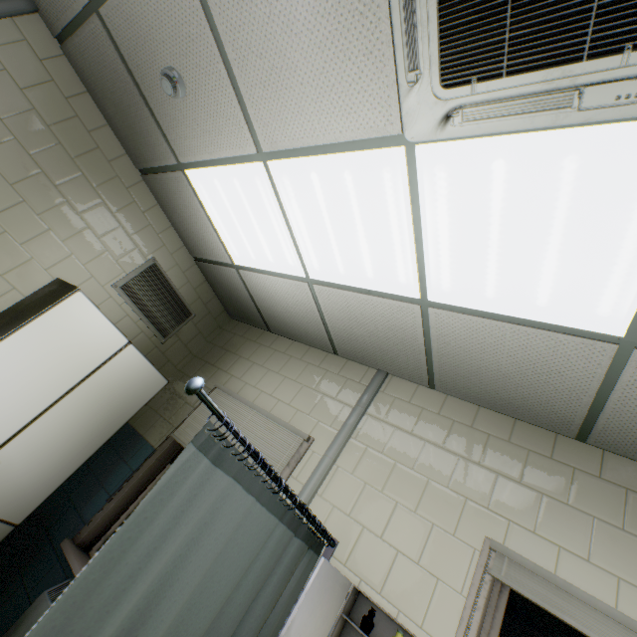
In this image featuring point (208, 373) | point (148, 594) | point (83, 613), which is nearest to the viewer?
point (83, 613)

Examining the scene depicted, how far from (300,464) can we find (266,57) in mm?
2687

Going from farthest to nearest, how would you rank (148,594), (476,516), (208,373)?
(208,373), (476,516), (148,594)

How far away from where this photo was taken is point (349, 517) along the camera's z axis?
2.21 m

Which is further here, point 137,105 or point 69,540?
point 69,540

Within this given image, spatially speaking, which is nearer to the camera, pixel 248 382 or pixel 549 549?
pixel 549 549

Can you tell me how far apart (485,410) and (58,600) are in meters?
2.59

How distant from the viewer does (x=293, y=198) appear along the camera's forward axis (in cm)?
215

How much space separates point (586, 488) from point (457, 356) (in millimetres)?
1061

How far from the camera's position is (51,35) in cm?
246

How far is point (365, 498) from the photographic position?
7.44 ft

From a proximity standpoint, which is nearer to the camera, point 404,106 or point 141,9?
point 404,106

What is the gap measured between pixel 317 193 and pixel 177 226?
208cm

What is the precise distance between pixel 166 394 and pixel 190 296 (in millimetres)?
1175

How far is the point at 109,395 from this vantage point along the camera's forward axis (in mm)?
2801

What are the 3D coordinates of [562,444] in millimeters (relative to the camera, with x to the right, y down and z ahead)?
(1660, 855, 2164)

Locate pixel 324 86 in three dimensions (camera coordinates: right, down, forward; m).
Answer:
(0.03, -1.11, 1.52)

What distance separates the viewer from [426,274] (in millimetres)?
1930

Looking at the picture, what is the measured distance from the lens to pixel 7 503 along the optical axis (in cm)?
240

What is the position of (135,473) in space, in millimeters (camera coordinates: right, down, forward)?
(-1693, 1435, 2953)

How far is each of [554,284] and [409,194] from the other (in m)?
0.83

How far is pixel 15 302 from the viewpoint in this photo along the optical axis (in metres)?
2.63

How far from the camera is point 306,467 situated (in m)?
2.56
